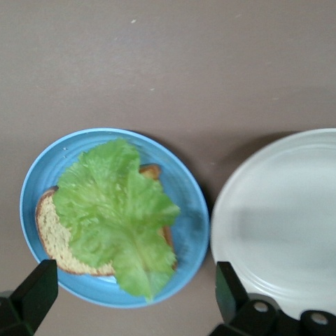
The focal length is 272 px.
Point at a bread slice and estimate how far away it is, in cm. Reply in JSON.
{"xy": [56, 241], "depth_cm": 27.5}
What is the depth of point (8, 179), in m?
0.304
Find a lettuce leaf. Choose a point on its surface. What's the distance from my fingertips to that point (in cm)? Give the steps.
Where the fingertips would meet: pixel (139, 267), depth ≈ 16.4 cm
Lettuce leaf: pixel (120, 214), depth ≈ 25.2 cm
Ahead = object depth - fingertip depth = 25.2 - 16.4 = 8.8 cm
Right of the fingertips ≈ -2.4 cm
Down from the fingertips ≈ -1.8 cm
Distance = √(ahead² + right² + down²) = √(8.8² + (-2.4)² + (-1.8)²) = 9.3 cm
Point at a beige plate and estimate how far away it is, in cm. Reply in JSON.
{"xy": [302, 217], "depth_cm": 26.1}
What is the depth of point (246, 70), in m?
0.242
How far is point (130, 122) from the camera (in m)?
0.269
